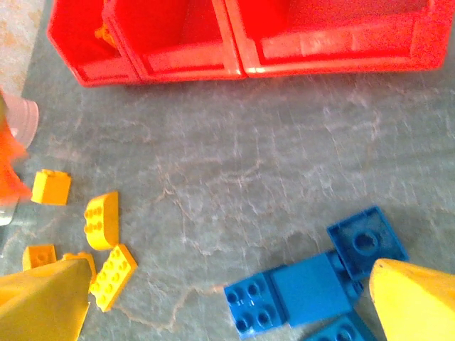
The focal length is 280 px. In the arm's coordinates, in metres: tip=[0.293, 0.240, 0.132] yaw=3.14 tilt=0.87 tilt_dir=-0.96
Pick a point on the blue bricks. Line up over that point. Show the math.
Blue bricks: pixel (306, 285)
Spot straight below the gripper: (312, 255)
Gap right in the image ≈ -0.004 m
Gap up in the image ≈ -0.017 m
Image right, in the arm's axes = (cos(yaw), sin(yaw)) = (cos(3.14), sin(3.14)) = (-1.000, 0.002)
Image up, in the arm's axes = (-sin(yaw), cos(yaw)) = (-0.002, -1.000)
Move = gap right × image right + gap up × image up = -0.004 × (-1.000, 0.002) + (-0.017) × (-0.002, -1.000) = (0.004, 0.017) m
New position = tip + move = (0.293, 0.240) + (0.004, 0.017) = (0.297, 0.257) m
Length of the move = √(0.004² + 0.017²) = 0.017 m
Lined up before the move (within 0.02 m)? 0.017 < 0.02, so yes
